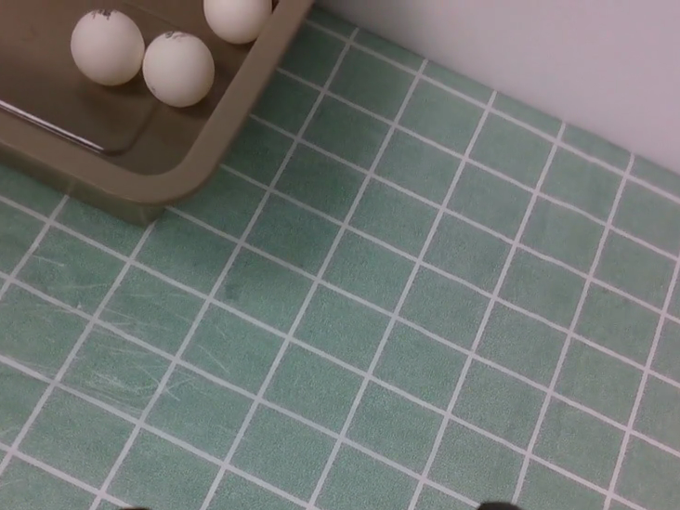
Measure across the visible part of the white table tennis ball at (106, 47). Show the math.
True span ≈ 3.9 cm
Edge pixels: (71, 47), (143, 47)
Apparent span = 143 − 71 = 72 px
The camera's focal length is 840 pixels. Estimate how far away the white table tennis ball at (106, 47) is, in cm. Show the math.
Depth = focal length × true span / apparent span = 840 × 3.9 / 72 = 45.5 cm
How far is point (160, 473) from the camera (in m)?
0.416
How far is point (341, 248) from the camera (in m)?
0.477
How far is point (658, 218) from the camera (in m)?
0.518
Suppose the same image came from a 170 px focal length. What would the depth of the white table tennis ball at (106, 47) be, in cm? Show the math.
Depth = focal length × true span / apparent span = 170 × 3.9 / 72 = 9.2 cm
